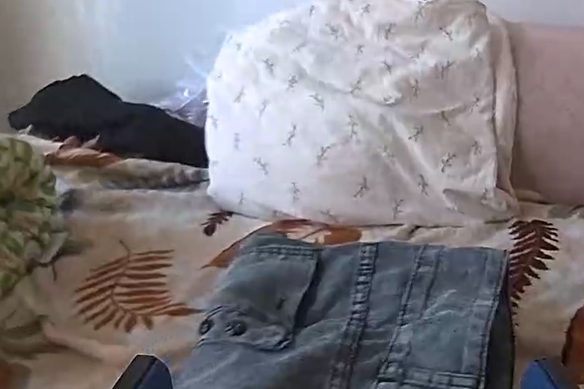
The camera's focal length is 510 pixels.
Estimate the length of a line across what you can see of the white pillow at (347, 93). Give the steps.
True size ≈ 40.2 cm
Edge pixels: (207, 93), (515, 93)
Size in pixels = 515 − 207 = 308 px
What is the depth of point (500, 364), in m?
0.315
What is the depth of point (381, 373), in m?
0.313
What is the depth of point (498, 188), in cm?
55.8
